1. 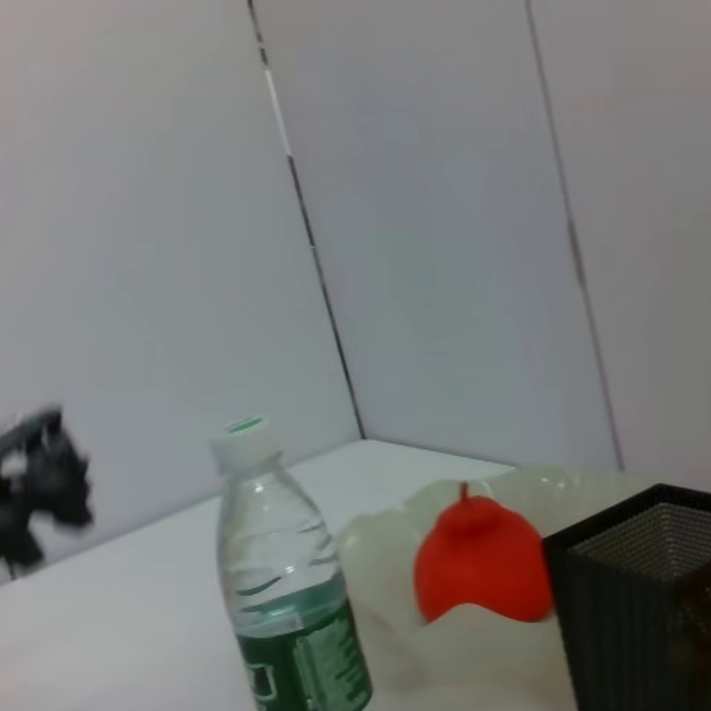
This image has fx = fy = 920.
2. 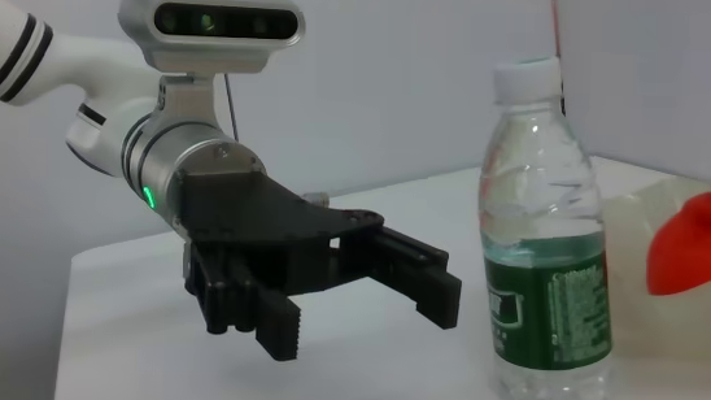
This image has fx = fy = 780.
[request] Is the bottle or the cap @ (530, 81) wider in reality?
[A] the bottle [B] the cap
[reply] A
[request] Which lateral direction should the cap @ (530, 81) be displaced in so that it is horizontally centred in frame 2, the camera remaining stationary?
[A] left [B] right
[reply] A
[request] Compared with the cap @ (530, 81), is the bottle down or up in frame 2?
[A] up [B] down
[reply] B
